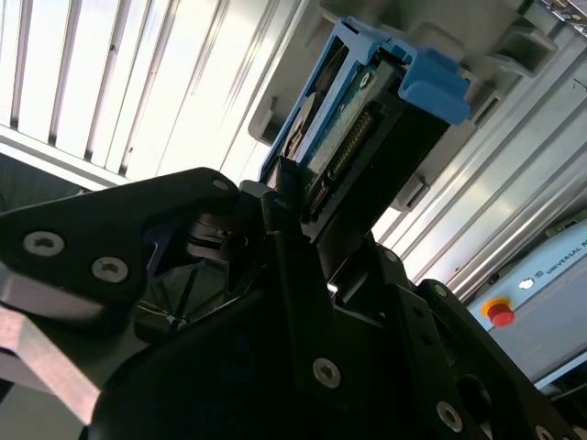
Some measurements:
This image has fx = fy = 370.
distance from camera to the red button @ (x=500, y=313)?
44.9 cm

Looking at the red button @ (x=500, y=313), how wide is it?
2.8 cm

